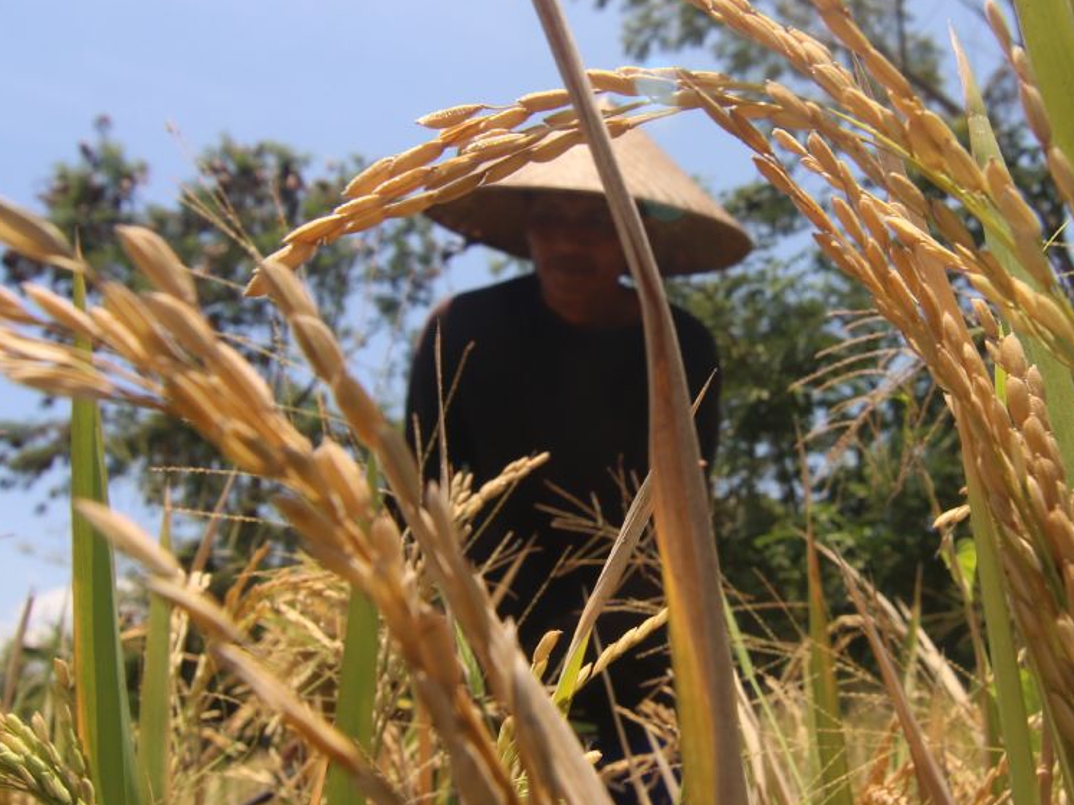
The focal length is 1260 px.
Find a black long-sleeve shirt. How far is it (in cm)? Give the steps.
Pixel: (544, 411)
Edge pixels: (519, 281), (568, 624)
Apparent size = √((568 − 519)² + (624 − 281)²) = 346 px
Real size ≈ 46.1 cm
Depth = focal length × real size / apparent size = 1260 × 46.1 / 346 = 167.9 cm
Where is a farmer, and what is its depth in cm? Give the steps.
Pixel: (567, 398)
Edge pixels: (571, 151), (618, 802)
Apparent size = √((618 − 571)² + (802 − 151)²) = 653 px
Real size ≈ 87.0 cm
Depth = focal length × real size / apparent size = 1260 × 87.0 / 653 = 167.9 cm
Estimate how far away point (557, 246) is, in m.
1.70
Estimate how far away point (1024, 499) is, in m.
0.45
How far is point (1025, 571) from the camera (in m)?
0.45
